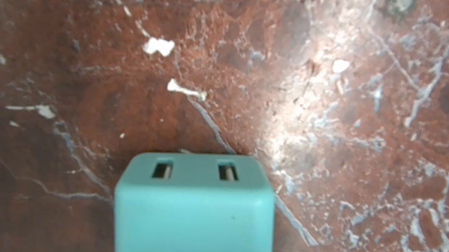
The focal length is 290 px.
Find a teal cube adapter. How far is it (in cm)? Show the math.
Position in the image: (193, 202)
Edges: (115, 233), (272, 239)
Size in the image = sqrt((272 - 115)**2 + (239 - 233)**2) = 157 px
Actual size ~ 3.9 cm
Depth = focal length * actual size / size in the image = 290 * 3.9 / 157 = 7.2 cm
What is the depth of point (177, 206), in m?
0.07
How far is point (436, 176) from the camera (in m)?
0.10
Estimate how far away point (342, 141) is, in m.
0.09
